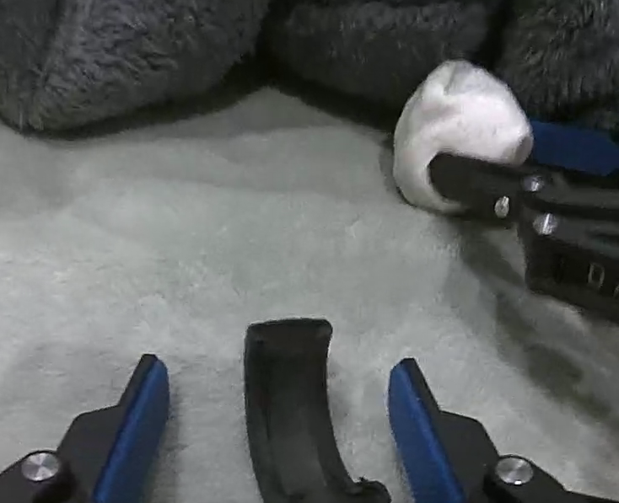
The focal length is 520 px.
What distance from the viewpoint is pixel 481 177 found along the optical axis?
0.170 m

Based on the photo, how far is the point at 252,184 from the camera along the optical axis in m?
0.186

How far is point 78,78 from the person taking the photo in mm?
163

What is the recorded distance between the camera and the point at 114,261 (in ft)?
0.471

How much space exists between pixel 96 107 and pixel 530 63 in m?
0.167

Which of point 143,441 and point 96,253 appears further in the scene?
point 96,253

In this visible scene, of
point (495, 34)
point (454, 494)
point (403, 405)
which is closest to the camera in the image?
point (454, 494)

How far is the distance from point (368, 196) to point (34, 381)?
13.8 cm

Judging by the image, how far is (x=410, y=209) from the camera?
202mm

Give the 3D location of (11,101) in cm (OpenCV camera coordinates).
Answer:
(-11.0, -5.6, 16.4)

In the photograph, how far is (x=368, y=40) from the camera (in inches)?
7.74

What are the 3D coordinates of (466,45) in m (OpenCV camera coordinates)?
(0.064, -0.082, 0.189)

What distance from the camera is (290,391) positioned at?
115 millimetres

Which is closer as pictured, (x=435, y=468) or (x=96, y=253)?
(x=435, y=468)

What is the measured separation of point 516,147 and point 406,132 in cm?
4.5

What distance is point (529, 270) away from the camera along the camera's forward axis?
0.415 feet

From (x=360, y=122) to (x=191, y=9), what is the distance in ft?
0.336

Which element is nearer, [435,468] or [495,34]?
[435,468]

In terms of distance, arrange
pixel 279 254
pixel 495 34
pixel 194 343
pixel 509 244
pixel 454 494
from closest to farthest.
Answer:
pixel 454 494, pixel 194 343, pixel 279 254, pixel 495 34, pixel 509 244

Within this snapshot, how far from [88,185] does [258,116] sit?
8.6 cm

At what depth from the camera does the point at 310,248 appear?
0.561 ft

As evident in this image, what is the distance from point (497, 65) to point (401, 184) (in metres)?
0.065

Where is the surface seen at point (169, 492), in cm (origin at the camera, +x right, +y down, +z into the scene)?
(-3.0, 5.3, 10.2)
